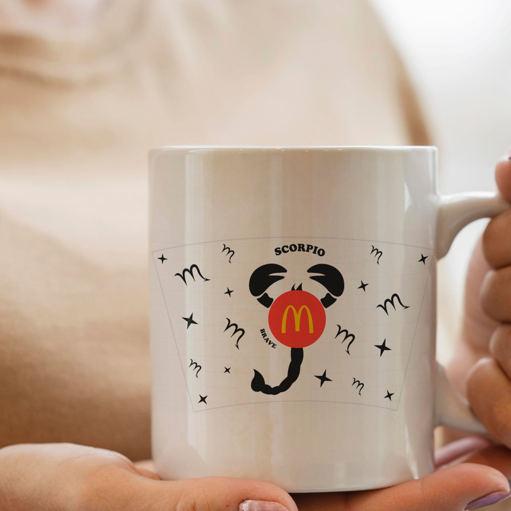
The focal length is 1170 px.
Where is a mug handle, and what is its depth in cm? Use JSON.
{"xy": [444, 239], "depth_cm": 35.9}
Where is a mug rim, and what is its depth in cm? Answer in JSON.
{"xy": [293, 148], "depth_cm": 31.7}
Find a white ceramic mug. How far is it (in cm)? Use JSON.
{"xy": [300, 314], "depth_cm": 32.0}
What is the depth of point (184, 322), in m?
0.332
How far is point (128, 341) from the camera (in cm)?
41.9
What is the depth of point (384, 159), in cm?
32.8
